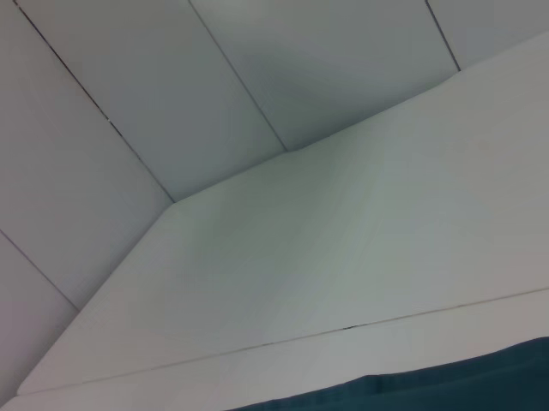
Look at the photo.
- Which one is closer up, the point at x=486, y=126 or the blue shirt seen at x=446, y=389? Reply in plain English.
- The blue shirt seen at x=446, y=389 is in front.
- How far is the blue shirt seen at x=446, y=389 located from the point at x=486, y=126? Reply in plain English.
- Looks like 42.5 cm.
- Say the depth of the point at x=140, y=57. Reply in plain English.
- Around 108.4 cm.
